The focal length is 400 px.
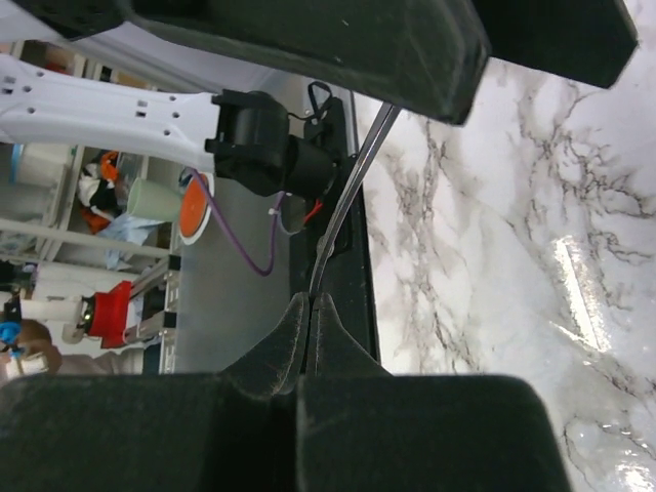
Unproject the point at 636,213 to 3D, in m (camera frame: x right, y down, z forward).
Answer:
(0.182, -0.021, 0.237)

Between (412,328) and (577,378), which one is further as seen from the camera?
(412,328)

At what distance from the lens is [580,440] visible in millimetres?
238

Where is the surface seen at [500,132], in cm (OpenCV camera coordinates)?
(13.5, -9.1, 31.7)

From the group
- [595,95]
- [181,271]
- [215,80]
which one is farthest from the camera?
[181,271]

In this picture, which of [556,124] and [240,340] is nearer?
[556,124]

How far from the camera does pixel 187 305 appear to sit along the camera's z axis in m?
0.754

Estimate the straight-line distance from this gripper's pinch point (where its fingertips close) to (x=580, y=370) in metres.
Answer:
0.194

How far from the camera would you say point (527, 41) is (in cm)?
11.2

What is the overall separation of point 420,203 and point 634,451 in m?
0.229

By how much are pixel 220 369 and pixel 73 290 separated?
1.823 meters

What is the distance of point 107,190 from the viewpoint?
1.946 meters

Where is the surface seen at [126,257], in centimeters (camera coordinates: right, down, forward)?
(-103.5, 4.9, 202.9)

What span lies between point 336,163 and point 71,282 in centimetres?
206.3

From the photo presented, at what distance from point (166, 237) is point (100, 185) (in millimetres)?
391

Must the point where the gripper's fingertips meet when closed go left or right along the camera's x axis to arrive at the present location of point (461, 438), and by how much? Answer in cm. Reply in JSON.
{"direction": "right", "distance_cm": 1.6}

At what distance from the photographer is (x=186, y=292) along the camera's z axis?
771 millimetres

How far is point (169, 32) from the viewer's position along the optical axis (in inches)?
3.53

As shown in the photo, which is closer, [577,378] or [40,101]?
[577,378]

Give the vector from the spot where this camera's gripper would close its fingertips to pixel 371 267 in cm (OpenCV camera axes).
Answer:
(4.7, -0.1, 25.7)

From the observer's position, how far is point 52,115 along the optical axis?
336 millimetres

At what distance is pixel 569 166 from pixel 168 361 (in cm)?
73.7

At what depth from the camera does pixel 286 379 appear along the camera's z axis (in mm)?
73

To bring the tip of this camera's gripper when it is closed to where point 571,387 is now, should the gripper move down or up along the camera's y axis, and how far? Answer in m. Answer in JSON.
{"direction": "down", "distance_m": 0.067}

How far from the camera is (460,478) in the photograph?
2.9cm

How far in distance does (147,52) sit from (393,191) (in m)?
0.462

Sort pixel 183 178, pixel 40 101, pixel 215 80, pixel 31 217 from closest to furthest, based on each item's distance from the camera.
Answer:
pixel 40 101 → pixel 215 80 → pixel 183 178 → pixel 31 217
